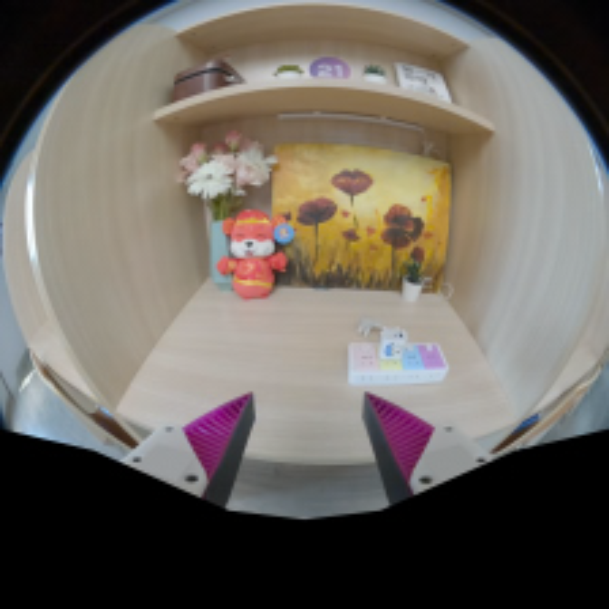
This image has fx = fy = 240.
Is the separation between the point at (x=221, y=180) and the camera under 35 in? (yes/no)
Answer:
yes
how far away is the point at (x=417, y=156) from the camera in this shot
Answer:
about 512 mm
